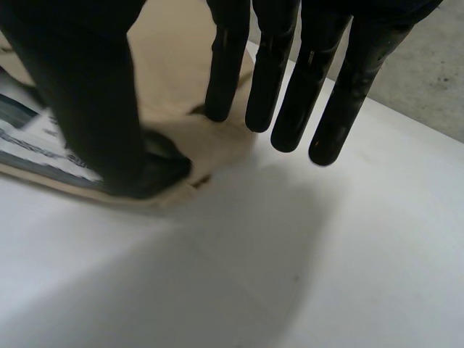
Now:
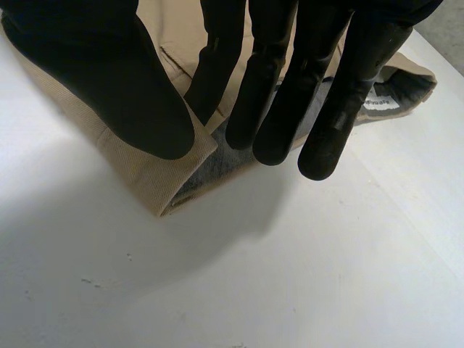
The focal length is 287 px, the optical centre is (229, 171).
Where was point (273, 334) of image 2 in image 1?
out of view
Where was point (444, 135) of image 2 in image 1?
out of view
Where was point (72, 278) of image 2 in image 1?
out of view
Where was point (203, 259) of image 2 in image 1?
out of view
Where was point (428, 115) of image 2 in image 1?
out of view
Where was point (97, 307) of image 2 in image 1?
out of view
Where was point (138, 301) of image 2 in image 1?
out of view
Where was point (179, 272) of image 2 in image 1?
out of view
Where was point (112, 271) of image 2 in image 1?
out of view
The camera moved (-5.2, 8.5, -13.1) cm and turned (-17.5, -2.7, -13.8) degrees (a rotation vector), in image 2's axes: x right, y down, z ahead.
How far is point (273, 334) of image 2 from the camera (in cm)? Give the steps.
Same point in image 1: out of view, so can't triangulate
Estimated depth ≈ 13.1 cm
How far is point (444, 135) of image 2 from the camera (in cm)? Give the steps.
Same point in image 1: out of view, so can't triangulate
Estimated depth ≈ 31.7 cm
